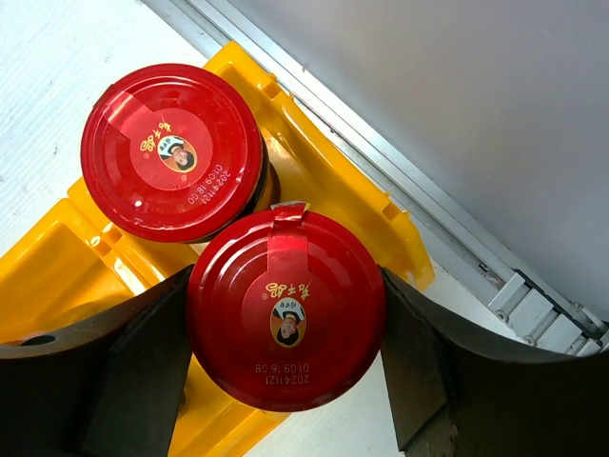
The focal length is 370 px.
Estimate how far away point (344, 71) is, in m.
0.264
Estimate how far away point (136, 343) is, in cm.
8.9
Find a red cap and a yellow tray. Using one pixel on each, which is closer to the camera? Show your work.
Red cap: pixel (286, 307), depth ≈ 11.2 cm
Yellow tray: pixel (74, 266), depth ≈ 23.3 cm
Comparison: 11.2 < 23.3
Closer: red cap
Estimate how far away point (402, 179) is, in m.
0.294
